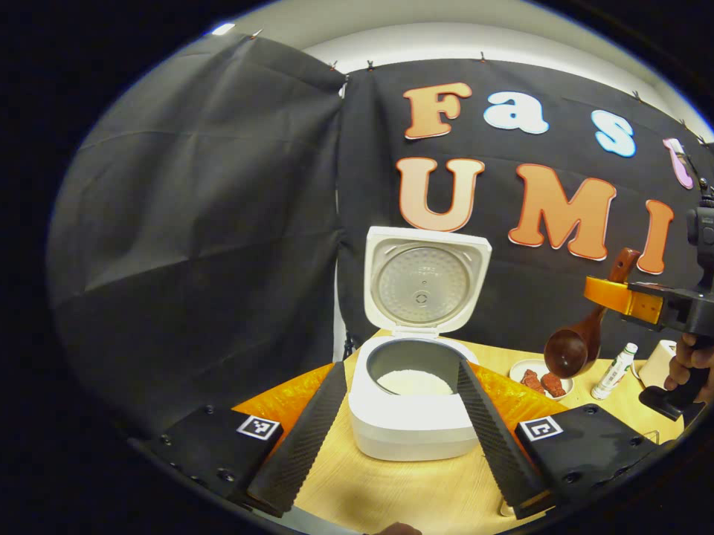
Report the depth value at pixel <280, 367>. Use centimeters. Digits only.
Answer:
85
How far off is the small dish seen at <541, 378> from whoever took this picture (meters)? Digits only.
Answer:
0.42
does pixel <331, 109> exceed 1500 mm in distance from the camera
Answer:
nope
